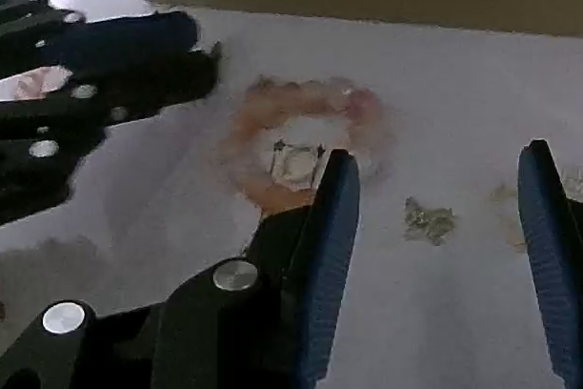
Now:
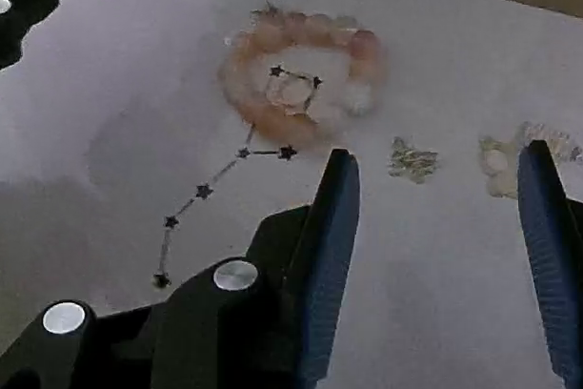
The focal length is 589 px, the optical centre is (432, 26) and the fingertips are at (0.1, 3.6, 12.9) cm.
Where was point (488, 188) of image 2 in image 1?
[502, 235]
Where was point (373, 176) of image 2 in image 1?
[386, 235]
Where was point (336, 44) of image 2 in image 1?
[333, 109]
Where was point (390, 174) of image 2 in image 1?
[405, 238]
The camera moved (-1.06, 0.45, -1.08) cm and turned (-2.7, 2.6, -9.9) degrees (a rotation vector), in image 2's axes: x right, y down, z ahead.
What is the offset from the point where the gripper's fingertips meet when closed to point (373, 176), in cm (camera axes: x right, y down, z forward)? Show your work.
Same point in image 1: (386, 235)
Lens distortion: small
With the camera's turn undone = (386, 235) rotated by (2.7, -2.6, 9.9) degrees = (327, 192)
Disparity in x = 327 - 373 = -46 px
Pixels from centre = 327 - 432 = -105 px
Depth = (focal length × move right - pixels from centre × move ahead) / disparity = (589 × (-1.06) - (-105) × (-1.08)) / (-46) = (-624.34 - 113.4) / (-46) = -737.74 / (-46) = 16.0 cm
Right of the camera = (x - centre x) × depth / focal length = (373 - 432) × 16.0 / 589 = -1.6 cm
Down from the camera = (y - centre y) × depth / focal length = (176 - 26) × 16.0 / 589 = 4.1 cm
From the fingertips = (right, down, depth) - fingertips = (-1.6, 4.1, 16.0) - (0.1, 3.6, 12.9) = (-1.7, 0.5, 3.1) cm
Between the fingers? no
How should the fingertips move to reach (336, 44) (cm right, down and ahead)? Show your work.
Same point in image 1: (333, 109)
Lens distortion: small
With the camera's turn undone = (333, 109) rotated by (2.7, -2.6, 9.9) degrees = (295, 61)
Disparity in x = 295 - 336 = -41 px
Pixels from centre = 295 - 432 = -137 px
Depth = (focal length × move right - pixels from centre × move ahead) / disparity = (589 × (-1.06) - (-137) × (-1.08)) / (-41) = (-624.34 - 147.96) / (-41) = -772.3 / (-41) = 18.8 cm
Right of the camera = (x - centre x) × depth / focal length = (336 - 432) × 18.8 / 589 = -3.1 cm
Down from the camera = (y - centre y) × depth / focal length = (44 - 26) × 18.8 / 589 = 0.6 cm
From the fingertips = (right, down, depth) - fingertips = (-3.1, 0.6, 18.8) - (0.1, 3.6, 12.9) = (-3.2, -3.0, 5.9) cm
Between the fingers? no
